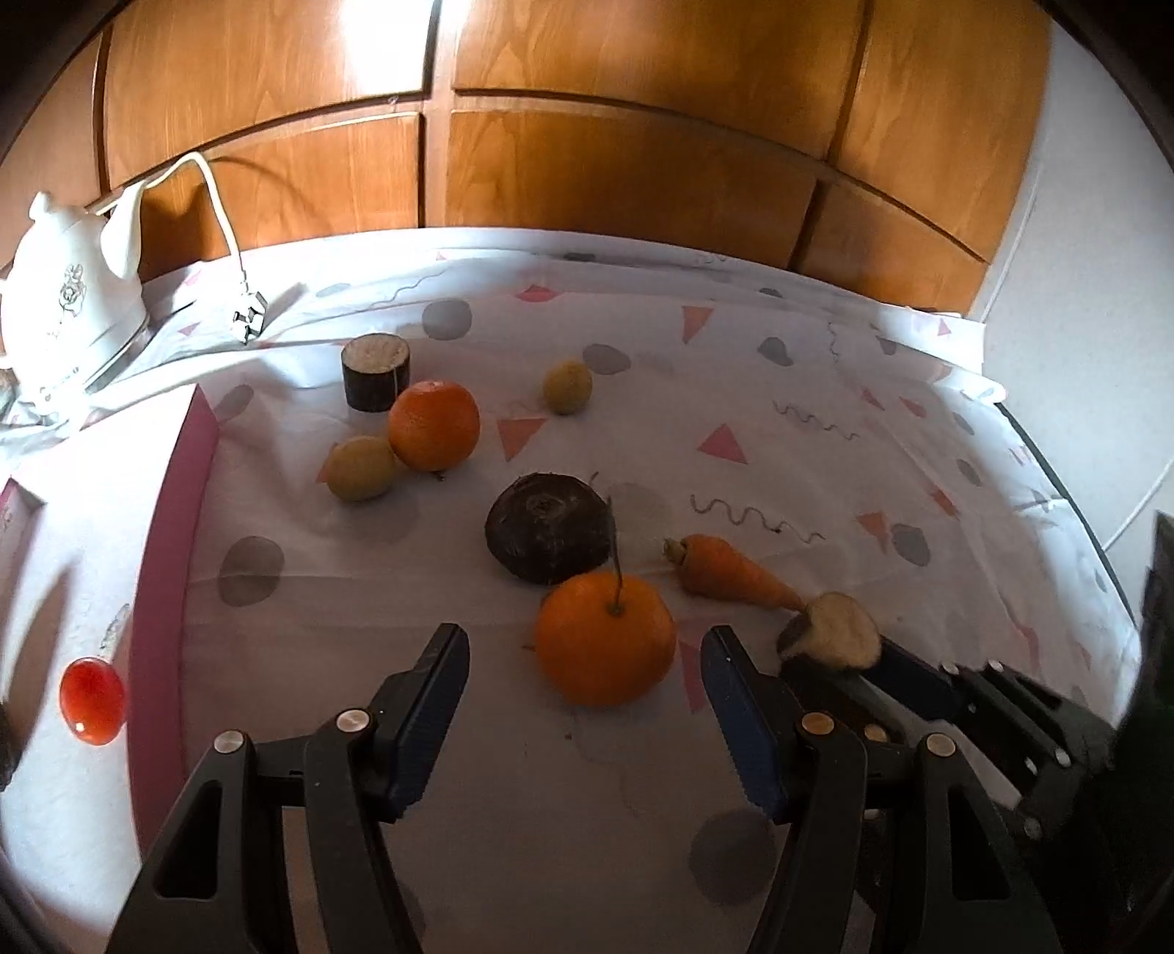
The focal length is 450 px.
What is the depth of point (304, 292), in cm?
28.5
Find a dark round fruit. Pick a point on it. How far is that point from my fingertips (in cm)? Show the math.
Where the fingertips would meet: pixel (582, 629), depth ≈ 13.1 cm
Dark round fruit: pixel (548, 534), depth ≈ 14.7 cm
Ahead = object depth - fingertip depth = 14.7 - 13.1 = 1.6 cm
Right of the fingertips ≈ -1.1 cm
Down from the fingertips ≈ -2.7 cm
Distance = √(ahead² + right² + down²) = √(1.6² + (-1.1)² + (-2.7)²) = 3.3 cm
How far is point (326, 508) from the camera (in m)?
0.158
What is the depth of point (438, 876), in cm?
8.6
